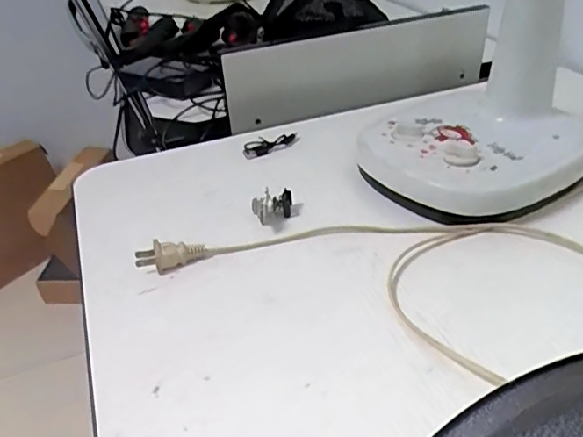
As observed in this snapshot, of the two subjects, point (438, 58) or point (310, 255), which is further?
point (438, 58)

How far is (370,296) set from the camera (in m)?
0.39

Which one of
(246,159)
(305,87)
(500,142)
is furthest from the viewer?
(305,87)

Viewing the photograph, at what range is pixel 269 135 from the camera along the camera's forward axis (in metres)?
0.61

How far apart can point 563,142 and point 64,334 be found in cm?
123.1

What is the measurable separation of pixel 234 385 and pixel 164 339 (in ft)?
0.22

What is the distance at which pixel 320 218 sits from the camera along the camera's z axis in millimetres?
508

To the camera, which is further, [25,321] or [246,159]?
[25,321]

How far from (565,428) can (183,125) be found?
0.60m

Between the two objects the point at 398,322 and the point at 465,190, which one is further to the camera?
the point at 465,190

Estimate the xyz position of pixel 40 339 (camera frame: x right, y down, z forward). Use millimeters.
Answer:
(-631, 304, 1329)

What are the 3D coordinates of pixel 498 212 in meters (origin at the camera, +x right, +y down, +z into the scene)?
(0.176, -0.005, 0.449)

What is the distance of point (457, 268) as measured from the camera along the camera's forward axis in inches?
16.40

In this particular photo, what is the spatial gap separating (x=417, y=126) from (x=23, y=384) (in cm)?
116.7

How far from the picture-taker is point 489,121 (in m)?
0.53

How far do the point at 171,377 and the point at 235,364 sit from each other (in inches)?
1.66

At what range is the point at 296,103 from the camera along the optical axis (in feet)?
2.33

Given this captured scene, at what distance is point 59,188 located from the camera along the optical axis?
127.8 cm

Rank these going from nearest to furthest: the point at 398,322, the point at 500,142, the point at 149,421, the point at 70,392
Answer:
the point at 149,421, the point at 398,322, the point at 500,142, the point at 70,392

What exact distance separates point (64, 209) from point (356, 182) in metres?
0.94

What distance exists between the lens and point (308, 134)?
616mm

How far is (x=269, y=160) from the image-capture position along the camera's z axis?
581 millimetres

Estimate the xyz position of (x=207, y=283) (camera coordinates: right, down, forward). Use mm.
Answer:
(-66, 52, 419)
